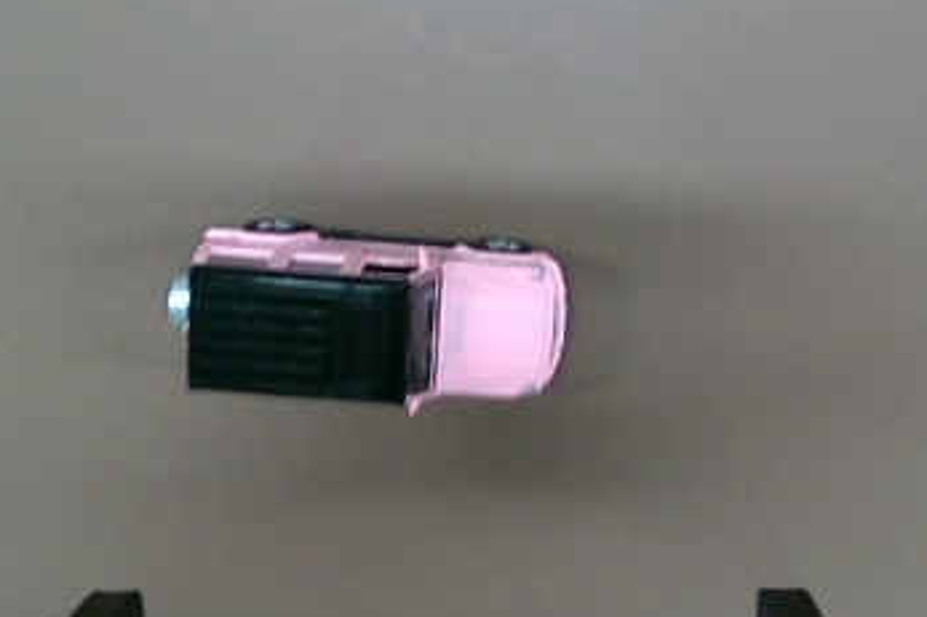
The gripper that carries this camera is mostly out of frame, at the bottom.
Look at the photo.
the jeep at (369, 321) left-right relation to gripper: Left
